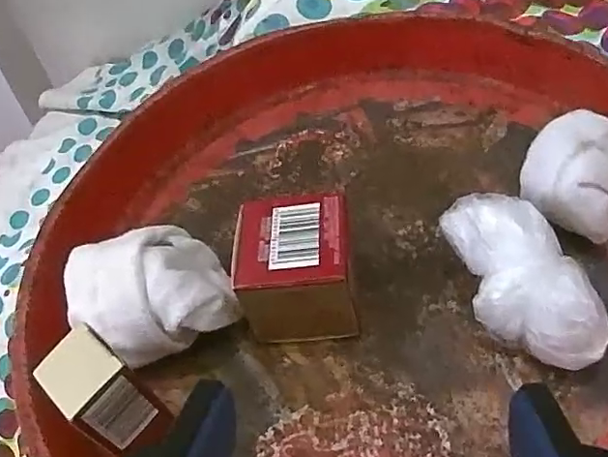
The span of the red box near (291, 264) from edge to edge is 4.6 cm.
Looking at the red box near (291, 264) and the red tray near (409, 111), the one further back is the red tray.
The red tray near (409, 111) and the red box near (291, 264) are 14.7 cm apart.
